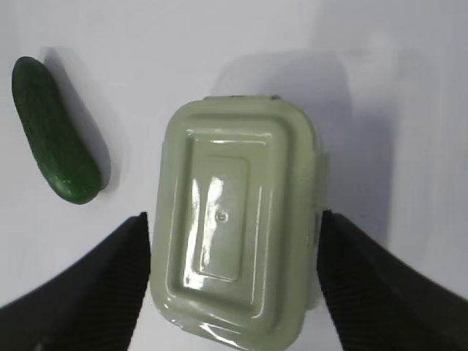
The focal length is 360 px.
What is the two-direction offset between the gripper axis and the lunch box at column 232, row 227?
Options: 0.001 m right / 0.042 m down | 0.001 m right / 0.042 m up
0.001 m right / 0.042 m down
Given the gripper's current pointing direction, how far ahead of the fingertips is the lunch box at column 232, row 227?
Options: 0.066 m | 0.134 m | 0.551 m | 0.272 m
0.066 m
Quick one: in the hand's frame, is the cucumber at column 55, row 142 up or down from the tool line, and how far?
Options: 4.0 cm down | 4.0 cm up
4.0 cm down
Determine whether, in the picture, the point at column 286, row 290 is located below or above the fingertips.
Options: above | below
below
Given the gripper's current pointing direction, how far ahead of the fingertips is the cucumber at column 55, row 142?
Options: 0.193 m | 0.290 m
0.193 m
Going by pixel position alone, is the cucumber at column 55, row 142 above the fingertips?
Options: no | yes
yes
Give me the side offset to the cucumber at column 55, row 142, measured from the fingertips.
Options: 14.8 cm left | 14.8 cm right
14.8 cm left
